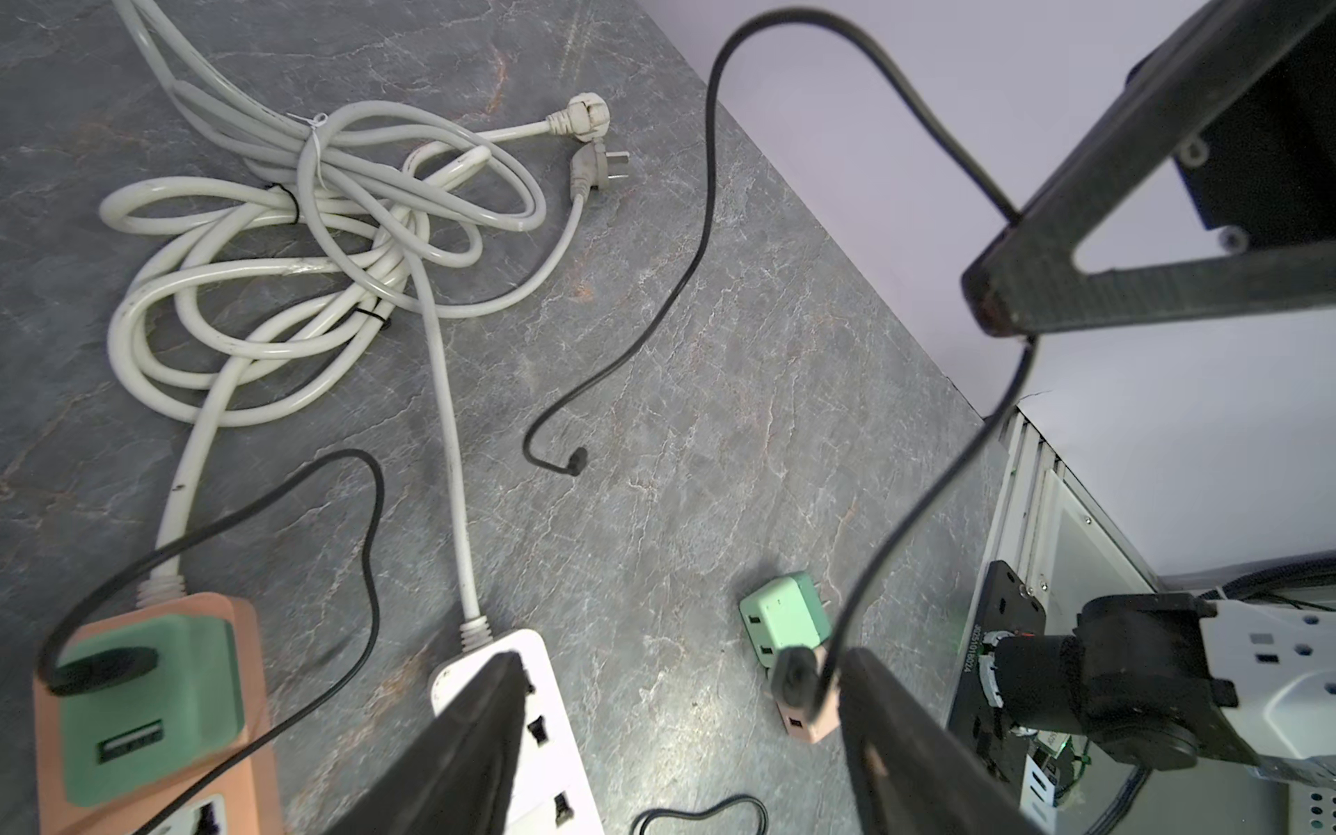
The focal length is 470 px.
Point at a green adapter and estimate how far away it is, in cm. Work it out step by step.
Position in the image: (781, 610)
Edges: (747, 634), (820, 602)
Span in pixels = sqrt((820 - 747)^2 + (634 - 602)^2) = 80 px
Actual span: about 5.0 cm
Distance from the camera = focal length * actual span / span in pixels = 470 * 5.0 / 80 = 29.4 cm
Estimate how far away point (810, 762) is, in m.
0.288
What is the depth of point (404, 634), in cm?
22.0
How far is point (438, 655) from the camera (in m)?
0.222
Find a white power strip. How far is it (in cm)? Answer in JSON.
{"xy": [554, 807], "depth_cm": 19.9}
